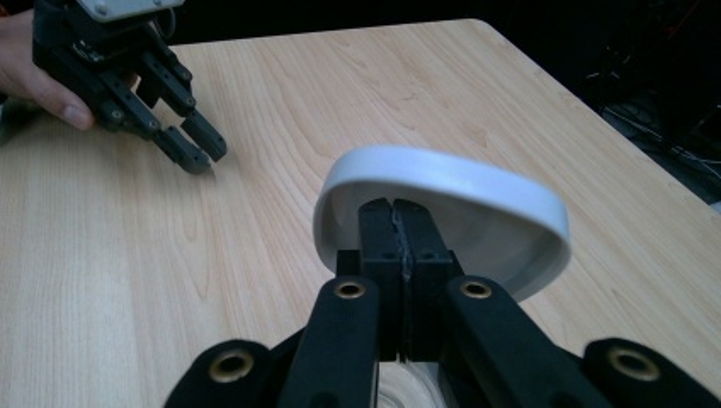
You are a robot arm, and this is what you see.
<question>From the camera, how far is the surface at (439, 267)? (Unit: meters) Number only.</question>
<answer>0.077</answer>
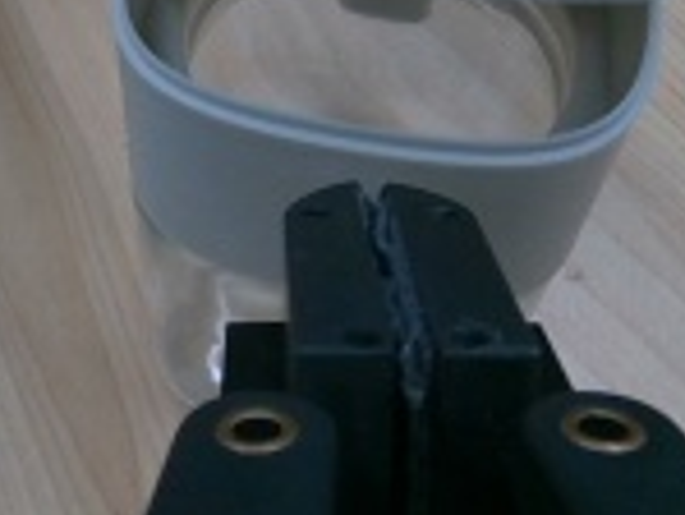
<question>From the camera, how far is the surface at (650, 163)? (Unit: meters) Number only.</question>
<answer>0.260</answer>
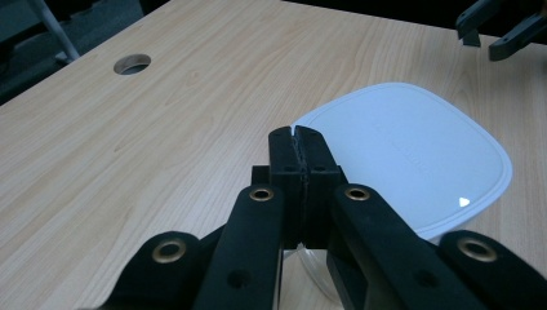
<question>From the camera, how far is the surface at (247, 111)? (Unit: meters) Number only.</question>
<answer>0.310</answer>
